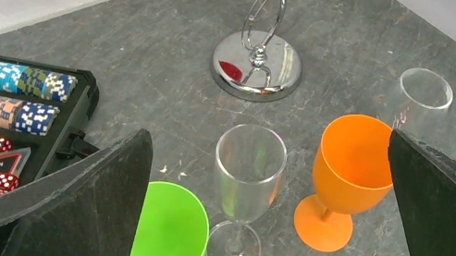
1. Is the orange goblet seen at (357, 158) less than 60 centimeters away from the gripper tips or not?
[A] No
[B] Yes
B
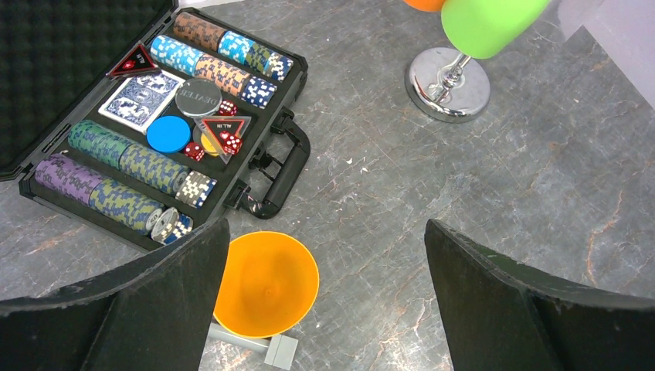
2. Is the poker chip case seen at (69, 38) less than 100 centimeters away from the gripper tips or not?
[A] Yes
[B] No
A
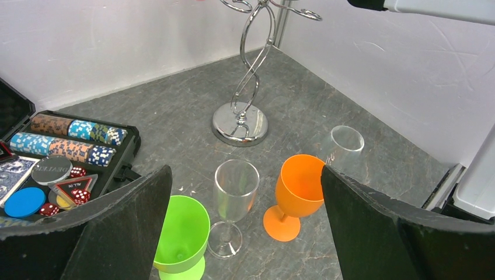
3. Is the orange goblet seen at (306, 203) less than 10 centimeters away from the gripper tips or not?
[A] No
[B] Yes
A
